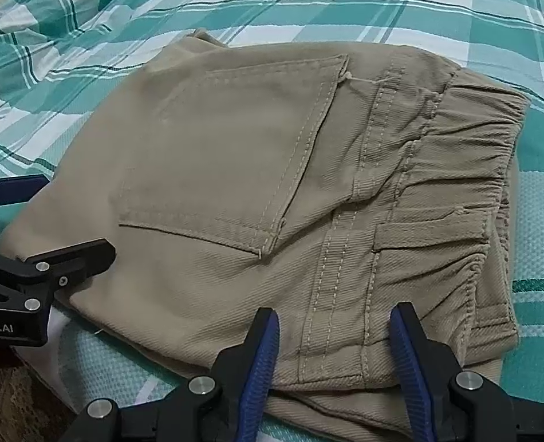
(1) Checking: how far is pixel [358, 357] from my camera right now in centimeters?
Solution: 11 cm
(2) Guess how far pixel [217, 293] is from the lens. Report lengths in centimeters.
Solution: 14 cm
(3) What distance is pixel [444, 245] from the camera at in centimeters?
Solution: 12 cm
(4) Would you say pixel [405, 272] lies more than 7 cm from where the camera is? True or false?
Solution: true
(5) depth from camera for pixel [303, 232]
Report lengths in centimeters.
Solution: 14 cm
